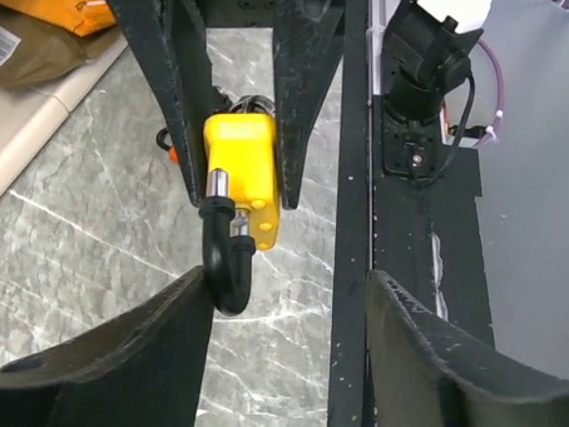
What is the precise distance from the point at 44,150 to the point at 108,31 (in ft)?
0.513

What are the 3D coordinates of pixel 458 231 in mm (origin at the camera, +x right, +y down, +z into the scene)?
(183, 19, 509)

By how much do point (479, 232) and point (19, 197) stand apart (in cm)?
47.5

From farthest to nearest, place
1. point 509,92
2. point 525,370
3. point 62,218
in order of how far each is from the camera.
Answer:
point 509,92
point 62,218
point 525,370

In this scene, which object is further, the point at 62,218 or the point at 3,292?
the point at 62,218

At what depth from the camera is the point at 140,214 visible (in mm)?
504

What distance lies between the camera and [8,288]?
1.505ft

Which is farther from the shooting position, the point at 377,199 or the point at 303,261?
the point at 377,199

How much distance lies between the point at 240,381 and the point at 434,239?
9.44 inches

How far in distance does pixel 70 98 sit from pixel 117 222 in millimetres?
161

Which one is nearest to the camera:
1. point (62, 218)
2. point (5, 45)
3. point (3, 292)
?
point (3, 292)

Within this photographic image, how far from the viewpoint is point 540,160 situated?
1.846ft

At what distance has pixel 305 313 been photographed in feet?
1.516

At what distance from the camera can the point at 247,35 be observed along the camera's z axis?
639mm

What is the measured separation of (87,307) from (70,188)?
0.435 feet

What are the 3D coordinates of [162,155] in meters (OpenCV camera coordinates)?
(-0.132, -0.062, 0.540)

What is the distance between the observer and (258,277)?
47.7 centimetres

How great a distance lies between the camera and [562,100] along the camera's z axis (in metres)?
0.614

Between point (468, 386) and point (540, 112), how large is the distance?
63.4 cm

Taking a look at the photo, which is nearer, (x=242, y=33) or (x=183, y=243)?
(x=183, y=243)

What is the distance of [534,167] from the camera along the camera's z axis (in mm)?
558

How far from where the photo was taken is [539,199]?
53.5 cm

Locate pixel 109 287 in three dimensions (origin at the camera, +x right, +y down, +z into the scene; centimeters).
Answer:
(-16.3, 6.9, 46.5)
